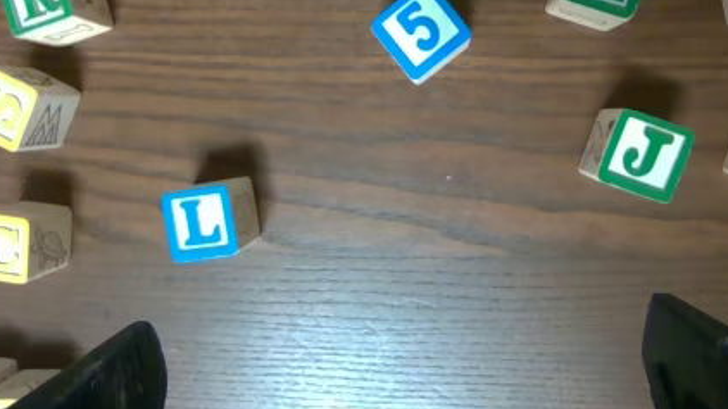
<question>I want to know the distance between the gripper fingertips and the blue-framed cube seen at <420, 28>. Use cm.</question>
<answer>15.3 cm</answer>
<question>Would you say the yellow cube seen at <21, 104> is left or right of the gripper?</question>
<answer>left</answer>
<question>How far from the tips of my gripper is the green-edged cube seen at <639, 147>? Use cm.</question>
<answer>16.0 cm</answer>
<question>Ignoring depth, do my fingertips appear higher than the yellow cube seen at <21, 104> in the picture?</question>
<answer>no</answer>
